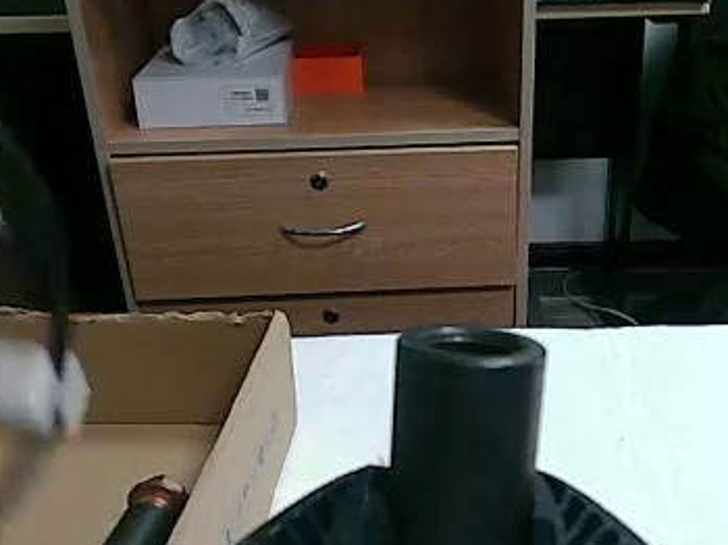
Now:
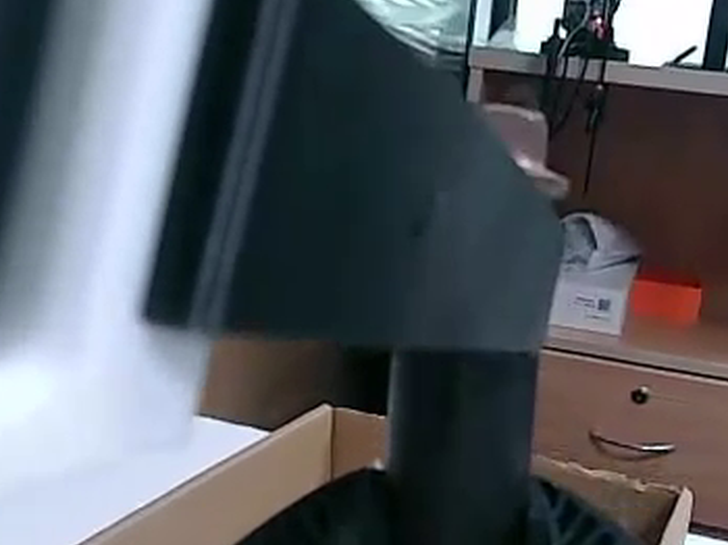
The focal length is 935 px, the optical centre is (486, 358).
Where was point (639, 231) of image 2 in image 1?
[284, 6]
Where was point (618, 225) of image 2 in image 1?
[260, 3]
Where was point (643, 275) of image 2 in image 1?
[299, 53]
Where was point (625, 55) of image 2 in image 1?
out of view
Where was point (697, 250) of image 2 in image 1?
[347, 14]
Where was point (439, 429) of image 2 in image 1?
moved
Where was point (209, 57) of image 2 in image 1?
out of view
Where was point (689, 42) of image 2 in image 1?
out of view
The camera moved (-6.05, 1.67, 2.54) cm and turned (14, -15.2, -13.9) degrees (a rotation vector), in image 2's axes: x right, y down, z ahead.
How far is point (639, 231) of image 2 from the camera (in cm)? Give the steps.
Match in image 1: (284, 6)
Lens distortion: small
Corrected for the turn = (284, 6) rotated by (-14, 15.2, 13.9) degrees = (596, 245)
Disparity in x = 596 - 639 = -43 px
Pixels from centre = 596 - 486 = 110 px
Depth = (focal length * move right - pixels from centre * move ahead) / disparity = (935 * (-6.05) - 110 * 2.54) / (-43) = (-5656.75 - 279.4) / (-43) = -5936.15 / (-43) = 138.0 cm
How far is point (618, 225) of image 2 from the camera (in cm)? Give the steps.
Match in image 1: (260, 3)
Lens distortion: small
Corrected for the turn = (260, 3) rotated by (-14, 15.2, 13.9) degrees = (575, 239)
Disparity in x = 575 - 618 = -43 px
Pixels from centre = 575 - 486 = 89 px
Depth = (focal length * move right - pixels from centre * move ahead) / disparity = (935 * (-6.05) - 89 * 2.54) / (-43) = (-5656.75 - 226.06) / (-43) = -5882.81 / (-43) = 136.8 cm
